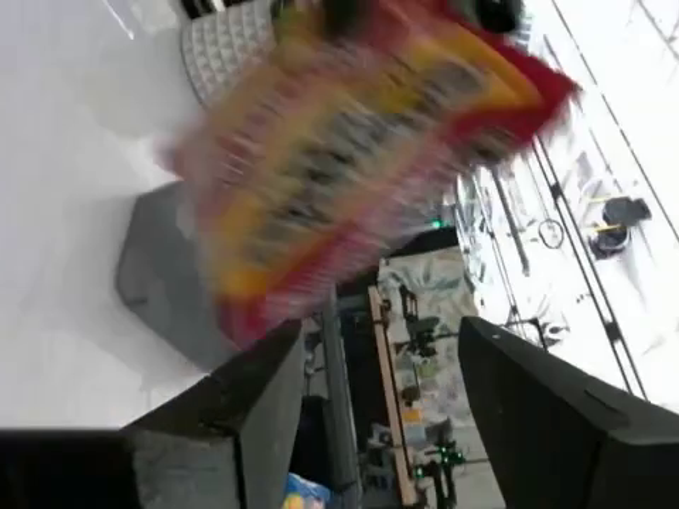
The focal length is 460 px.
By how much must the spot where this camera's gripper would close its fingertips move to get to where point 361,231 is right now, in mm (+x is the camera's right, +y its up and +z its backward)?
(-2, 27, -44)

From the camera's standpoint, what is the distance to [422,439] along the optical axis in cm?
297.8

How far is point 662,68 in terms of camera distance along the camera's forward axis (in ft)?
10.899

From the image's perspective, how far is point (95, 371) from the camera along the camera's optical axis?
0.329 meters

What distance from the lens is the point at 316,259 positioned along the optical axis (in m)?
0.156

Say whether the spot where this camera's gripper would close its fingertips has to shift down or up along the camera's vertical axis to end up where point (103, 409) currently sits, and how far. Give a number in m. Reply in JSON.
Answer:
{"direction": "down", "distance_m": 0.093}

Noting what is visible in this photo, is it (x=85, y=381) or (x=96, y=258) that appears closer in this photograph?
(x=85, y=381)

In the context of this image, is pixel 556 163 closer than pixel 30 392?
No

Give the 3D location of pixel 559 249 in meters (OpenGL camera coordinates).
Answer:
(1.937, 0.044, -4.040)

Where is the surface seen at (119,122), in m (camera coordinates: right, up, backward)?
(-0.204, 0.122, -0.420)

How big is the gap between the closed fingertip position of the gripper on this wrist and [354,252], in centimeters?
5.1

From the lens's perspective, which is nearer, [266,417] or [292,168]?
[266,417]

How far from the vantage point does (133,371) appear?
14.63 inches

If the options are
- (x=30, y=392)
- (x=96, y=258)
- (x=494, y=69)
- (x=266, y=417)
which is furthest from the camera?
(x=96, y=258)

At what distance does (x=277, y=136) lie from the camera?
6.45 inches

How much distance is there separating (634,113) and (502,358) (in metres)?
4.248

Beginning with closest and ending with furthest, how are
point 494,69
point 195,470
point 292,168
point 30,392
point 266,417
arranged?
point 195,470, point 266,417, point 494,69, point 292,168, point 30,392

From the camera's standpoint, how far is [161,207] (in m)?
0.399

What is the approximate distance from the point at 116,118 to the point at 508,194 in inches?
177.76

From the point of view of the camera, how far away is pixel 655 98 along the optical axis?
3.363m

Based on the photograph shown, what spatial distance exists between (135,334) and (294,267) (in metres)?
0.283

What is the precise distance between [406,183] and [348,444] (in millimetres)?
2544

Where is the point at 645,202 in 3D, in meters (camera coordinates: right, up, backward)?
(2.301, 0.388, -3.438)

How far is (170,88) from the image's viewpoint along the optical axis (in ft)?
1.764

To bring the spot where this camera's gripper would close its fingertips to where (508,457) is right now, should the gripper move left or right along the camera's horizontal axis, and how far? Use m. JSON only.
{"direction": "right", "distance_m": 0.021}

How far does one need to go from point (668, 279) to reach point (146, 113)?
3817 millimetres

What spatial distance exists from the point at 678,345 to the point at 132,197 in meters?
3.855
